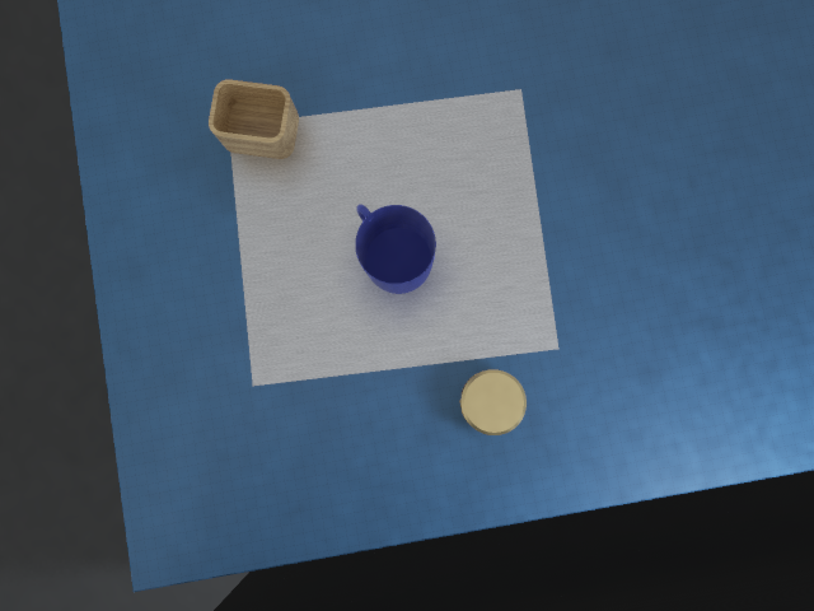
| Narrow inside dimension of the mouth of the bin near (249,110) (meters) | 0.066 |
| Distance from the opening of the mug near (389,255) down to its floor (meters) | 0.109 |
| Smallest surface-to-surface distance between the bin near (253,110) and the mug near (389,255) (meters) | 0.137 |
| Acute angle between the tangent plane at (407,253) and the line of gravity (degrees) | 90 |
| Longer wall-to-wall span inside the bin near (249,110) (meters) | 0.090 |
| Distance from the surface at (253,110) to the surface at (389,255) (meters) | 0.284 |
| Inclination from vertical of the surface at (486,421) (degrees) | 90 |
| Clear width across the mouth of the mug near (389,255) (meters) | 0.096 |
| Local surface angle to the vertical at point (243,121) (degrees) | 90 |
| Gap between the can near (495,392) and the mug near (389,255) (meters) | 0.140 |
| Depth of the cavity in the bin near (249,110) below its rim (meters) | 0.062 |
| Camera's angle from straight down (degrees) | 7 |
